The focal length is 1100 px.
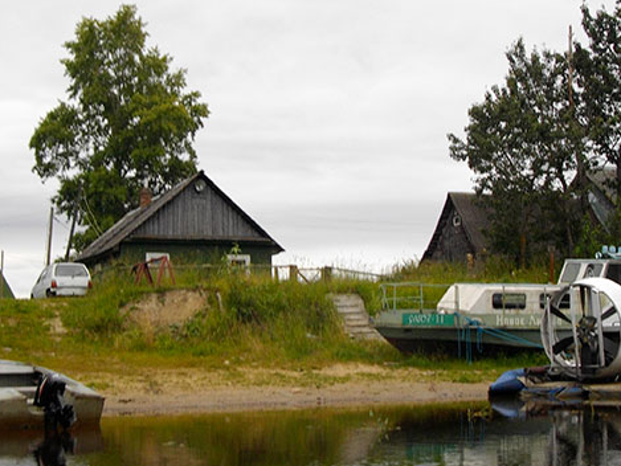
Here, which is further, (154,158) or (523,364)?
(154,158)

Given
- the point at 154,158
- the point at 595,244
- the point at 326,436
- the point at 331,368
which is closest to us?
the point at 326,436

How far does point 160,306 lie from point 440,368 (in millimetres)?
9529

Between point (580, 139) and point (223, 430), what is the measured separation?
26.3m

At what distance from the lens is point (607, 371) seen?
28.6 m

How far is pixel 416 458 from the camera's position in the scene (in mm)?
19210

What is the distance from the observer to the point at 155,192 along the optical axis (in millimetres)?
60819

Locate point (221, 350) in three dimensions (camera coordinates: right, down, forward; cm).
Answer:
(-267, 352, 3319)

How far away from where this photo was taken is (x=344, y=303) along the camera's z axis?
37.2 metres

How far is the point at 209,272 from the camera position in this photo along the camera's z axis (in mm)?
39877

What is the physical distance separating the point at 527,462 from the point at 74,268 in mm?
26660

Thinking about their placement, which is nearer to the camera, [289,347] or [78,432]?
[78,432]

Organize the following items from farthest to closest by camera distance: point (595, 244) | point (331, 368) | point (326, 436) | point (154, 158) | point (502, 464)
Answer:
1. point (154, 158)
2. point (595, 244)
3. point (331, 368)
4. point (326, 436)
5. point (502, 464)

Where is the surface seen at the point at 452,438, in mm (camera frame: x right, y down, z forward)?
(2771, 4027, 21712)

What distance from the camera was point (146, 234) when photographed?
50856 millimetres

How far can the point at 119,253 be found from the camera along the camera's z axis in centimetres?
5102

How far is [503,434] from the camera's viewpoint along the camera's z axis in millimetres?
22322

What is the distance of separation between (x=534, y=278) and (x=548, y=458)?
76.8ft

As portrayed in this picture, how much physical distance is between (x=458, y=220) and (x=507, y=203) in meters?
13.3

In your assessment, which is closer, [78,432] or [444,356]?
[78,432]

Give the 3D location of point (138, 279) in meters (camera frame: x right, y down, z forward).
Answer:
(-6.02, 1.64, 38.47)

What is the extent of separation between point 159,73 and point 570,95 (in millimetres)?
24697

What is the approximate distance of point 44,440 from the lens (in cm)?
2188
